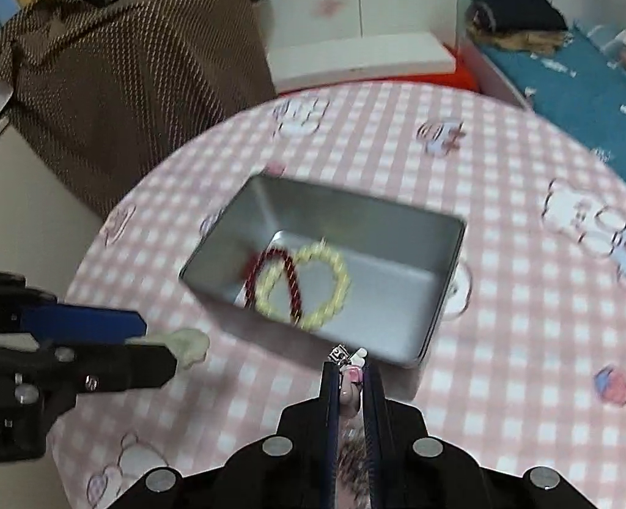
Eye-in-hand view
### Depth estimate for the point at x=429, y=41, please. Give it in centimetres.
approximately 115.9 centimetres

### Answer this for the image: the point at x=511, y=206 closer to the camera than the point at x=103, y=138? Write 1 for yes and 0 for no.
1

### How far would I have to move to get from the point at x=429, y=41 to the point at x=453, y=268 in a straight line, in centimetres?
approximately 128.5 centimetres

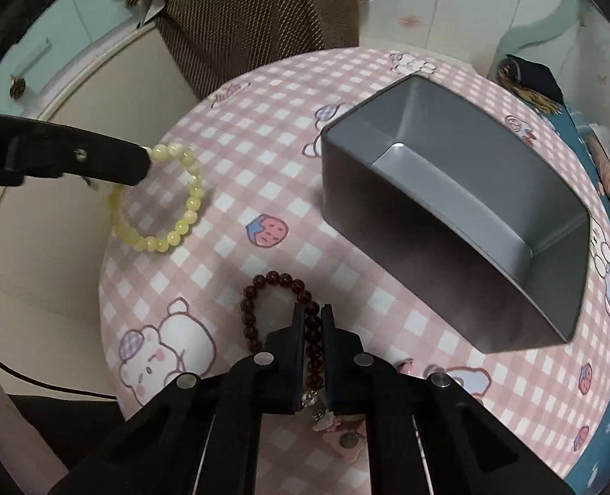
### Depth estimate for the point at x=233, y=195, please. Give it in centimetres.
approximately 16.7 centimetres

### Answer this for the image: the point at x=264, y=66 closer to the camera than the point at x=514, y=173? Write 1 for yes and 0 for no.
0

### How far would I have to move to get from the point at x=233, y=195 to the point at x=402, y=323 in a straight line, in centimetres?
approximately 13.5 centimetres

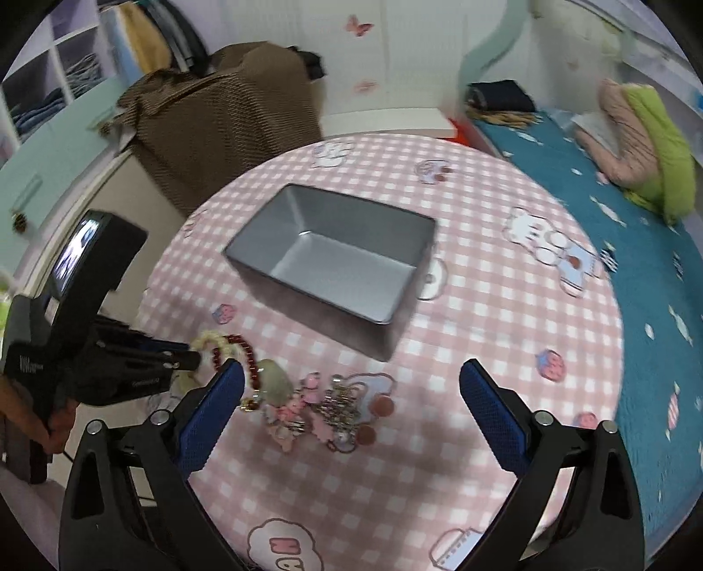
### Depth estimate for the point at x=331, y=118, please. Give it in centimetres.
approximately 119.6 centimetres

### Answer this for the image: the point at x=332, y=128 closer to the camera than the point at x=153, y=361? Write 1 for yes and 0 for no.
0

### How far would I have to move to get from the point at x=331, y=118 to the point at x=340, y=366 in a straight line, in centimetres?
approximately 135.5 centimetres

